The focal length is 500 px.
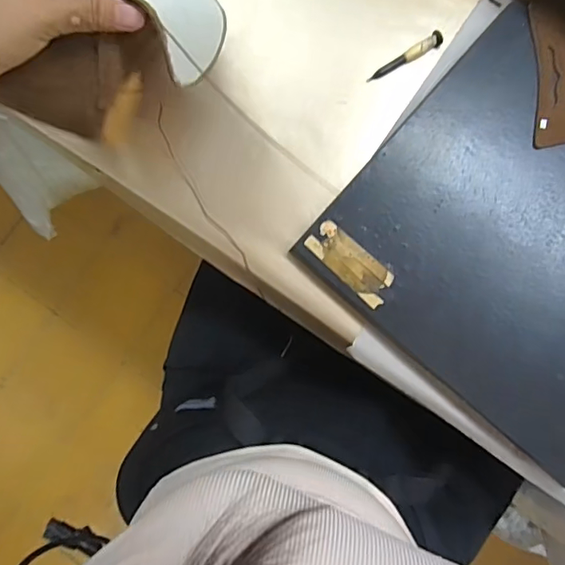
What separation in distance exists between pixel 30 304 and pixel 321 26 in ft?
3.42

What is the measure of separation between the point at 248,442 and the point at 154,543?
0.20 metres

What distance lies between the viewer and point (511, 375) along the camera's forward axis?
1.341ft

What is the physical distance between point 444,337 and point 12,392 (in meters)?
1.11

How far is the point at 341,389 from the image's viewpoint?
51.8 centimetres

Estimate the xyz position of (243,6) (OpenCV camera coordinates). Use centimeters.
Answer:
(-3.6, -26.1, 44.9)

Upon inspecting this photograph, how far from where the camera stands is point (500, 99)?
41.0cm

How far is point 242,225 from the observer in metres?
0.45

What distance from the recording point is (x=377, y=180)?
0.42 m

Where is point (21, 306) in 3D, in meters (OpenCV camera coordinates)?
(-0.598, 0.048, 1.239)

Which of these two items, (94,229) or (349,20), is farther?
(94,229)

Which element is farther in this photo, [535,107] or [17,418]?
[17,418]

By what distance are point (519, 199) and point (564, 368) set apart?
0.15m

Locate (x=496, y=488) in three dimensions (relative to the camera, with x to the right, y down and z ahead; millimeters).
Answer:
(250, 236, 581)

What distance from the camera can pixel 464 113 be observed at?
0.41 m

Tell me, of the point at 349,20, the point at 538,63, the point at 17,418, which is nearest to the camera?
the point at 538,63

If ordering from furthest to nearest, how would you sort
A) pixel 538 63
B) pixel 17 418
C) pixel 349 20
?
pixel 17 418
pixel 349 20
pixel 538 63

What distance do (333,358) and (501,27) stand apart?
1.187ft

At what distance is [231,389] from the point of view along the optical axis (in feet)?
1.59

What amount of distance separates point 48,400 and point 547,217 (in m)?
1.14

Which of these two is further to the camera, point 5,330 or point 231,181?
point 5,330

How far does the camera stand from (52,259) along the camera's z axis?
123.3 centimetres

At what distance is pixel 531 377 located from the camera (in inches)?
15.99
